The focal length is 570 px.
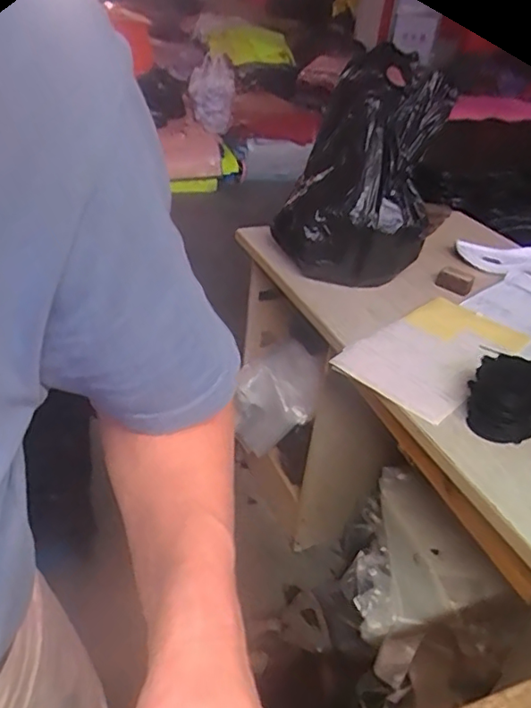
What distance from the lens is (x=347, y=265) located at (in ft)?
3.83

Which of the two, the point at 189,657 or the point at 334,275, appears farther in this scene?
the point at 334,275

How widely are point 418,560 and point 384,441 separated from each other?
31.3cm

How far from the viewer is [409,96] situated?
1.13 m

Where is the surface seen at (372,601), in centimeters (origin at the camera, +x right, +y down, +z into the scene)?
(21.4, 49.5, 114.0)

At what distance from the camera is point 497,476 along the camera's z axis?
2.523 ft

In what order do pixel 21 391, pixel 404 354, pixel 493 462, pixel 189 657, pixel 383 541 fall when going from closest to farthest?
pixel 189 657 → pixel 21 391 → pixel 493 462 → pixel 404 354 → pixel 383 541

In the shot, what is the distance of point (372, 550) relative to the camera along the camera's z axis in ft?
4.13

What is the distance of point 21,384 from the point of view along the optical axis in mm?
255

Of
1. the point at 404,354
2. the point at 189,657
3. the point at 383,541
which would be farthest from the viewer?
the point at 383,541

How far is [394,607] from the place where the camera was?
1119 mm

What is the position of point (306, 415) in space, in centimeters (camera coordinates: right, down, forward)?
(10.2, 15.4, 142.8)

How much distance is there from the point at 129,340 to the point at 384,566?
108.3cm

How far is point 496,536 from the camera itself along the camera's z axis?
0.76 m

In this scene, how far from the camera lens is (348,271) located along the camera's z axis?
1.16 meters

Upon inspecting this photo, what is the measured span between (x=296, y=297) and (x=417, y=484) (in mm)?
552

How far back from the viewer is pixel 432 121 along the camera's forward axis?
122.3cm

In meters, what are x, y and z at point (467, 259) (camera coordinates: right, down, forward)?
(0.517, -0.241, 1.452)

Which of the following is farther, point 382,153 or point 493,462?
point 382,153

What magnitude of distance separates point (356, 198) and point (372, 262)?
0.433ft

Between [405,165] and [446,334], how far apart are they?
1.185ft

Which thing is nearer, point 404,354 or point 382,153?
point 404,354

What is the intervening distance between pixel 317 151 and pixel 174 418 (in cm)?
106.9
